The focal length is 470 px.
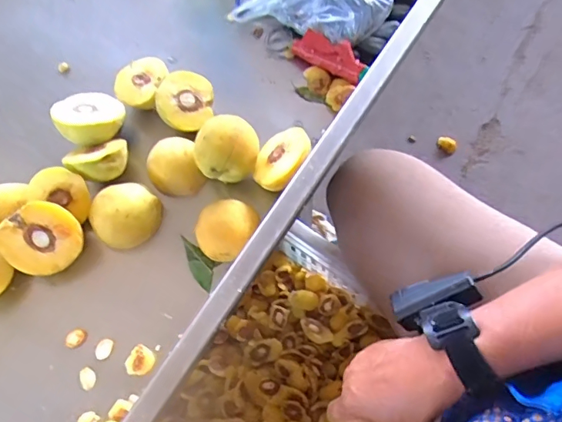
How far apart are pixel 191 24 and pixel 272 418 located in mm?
494

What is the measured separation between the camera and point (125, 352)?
42.5 centimetres

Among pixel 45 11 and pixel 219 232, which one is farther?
pixel 45 11

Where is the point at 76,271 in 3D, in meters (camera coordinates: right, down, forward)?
(-0.196, 0.058, 0.454)

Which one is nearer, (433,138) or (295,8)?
(295,8)

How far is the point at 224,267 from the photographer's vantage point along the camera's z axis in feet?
1.49

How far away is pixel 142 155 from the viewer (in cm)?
53.4

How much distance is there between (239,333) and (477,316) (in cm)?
39.5

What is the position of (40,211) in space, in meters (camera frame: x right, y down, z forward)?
(-0.223, 0.000, 0.439)

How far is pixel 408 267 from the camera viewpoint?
0.45 m

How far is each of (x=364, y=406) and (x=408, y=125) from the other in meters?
0.72

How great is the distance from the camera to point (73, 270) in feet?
1.49

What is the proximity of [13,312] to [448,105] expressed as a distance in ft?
2.86

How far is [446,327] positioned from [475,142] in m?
0.72

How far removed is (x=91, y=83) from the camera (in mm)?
561

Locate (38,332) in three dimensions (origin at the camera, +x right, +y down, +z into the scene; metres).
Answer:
(-0.221, 0.111, 0.433)

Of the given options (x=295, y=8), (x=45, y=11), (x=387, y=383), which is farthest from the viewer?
(x=45, y=11)

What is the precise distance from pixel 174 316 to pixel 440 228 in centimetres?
26.2

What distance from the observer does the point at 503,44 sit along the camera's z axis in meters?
1.07

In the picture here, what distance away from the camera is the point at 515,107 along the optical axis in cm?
99.1

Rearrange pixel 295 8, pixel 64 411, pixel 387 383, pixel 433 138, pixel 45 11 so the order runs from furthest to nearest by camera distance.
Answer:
1. pixel 433 138
2. pixel 45 11
3. pixel 295 8
4. pixel 64 411
5. pixel 387 383

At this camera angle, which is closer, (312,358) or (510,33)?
(312,358)

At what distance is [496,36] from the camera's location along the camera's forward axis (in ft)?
3.61
